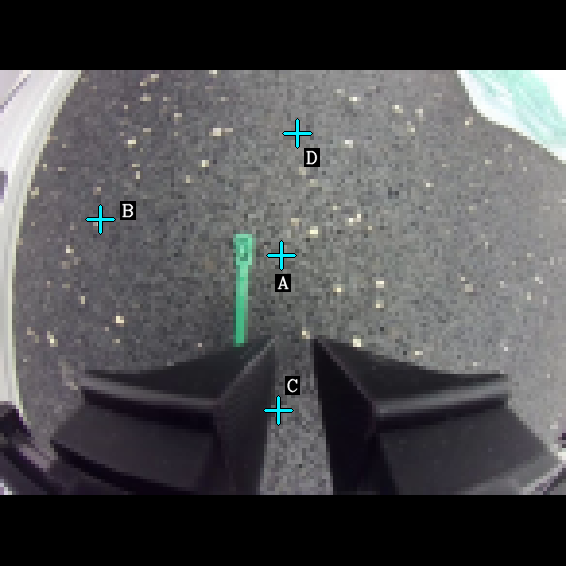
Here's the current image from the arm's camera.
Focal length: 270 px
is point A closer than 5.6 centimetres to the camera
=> no
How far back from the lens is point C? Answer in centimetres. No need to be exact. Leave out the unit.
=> 12
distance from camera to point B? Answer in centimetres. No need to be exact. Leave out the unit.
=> 13
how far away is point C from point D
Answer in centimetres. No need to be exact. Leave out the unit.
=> 15
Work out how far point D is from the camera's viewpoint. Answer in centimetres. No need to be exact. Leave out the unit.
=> 14
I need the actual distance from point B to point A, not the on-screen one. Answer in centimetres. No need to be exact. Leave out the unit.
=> 11
